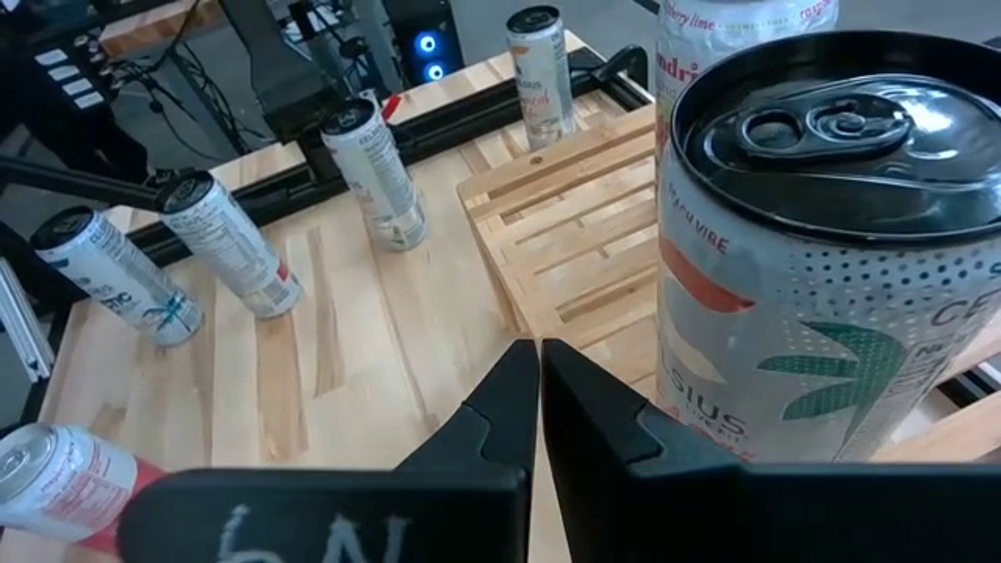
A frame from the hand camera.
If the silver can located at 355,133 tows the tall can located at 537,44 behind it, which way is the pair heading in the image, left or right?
left

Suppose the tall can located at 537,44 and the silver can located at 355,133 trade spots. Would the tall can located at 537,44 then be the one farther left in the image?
yes

